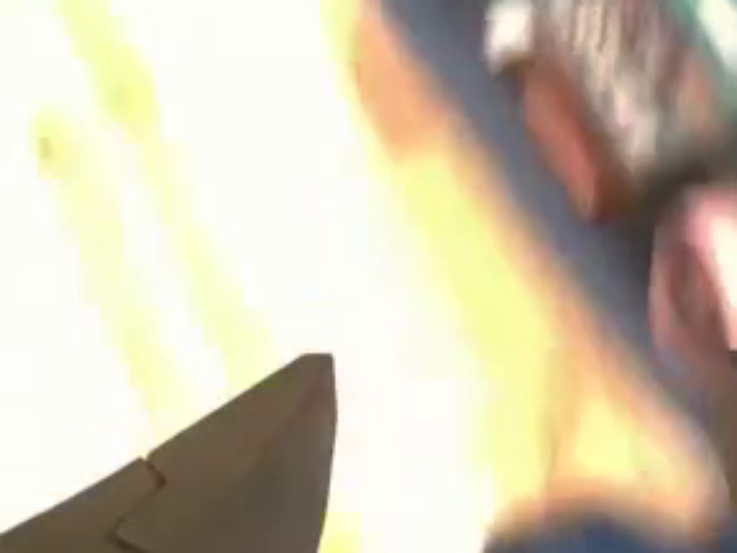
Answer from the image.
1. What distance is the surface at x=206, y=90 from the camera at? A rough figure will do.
roughly 49 centimetres
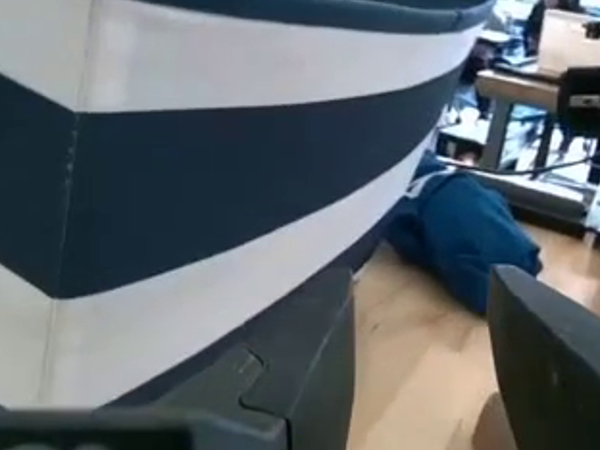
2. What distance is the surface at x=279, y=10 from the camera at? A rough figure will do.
roughly 18 centimetres
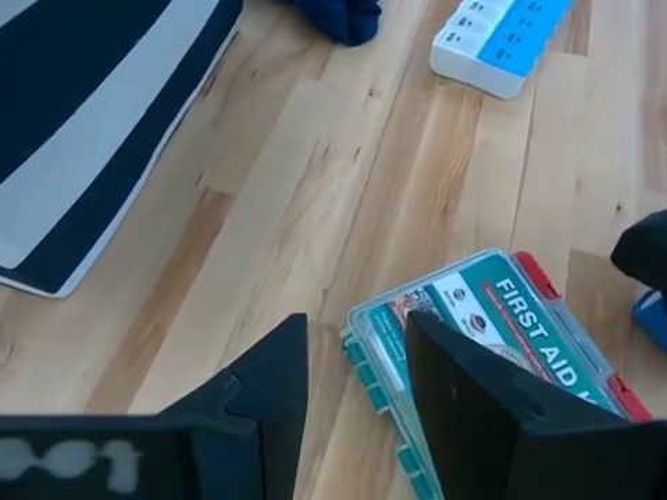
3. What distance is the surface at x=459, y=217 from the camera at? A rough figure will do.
roughly 36 centimetres
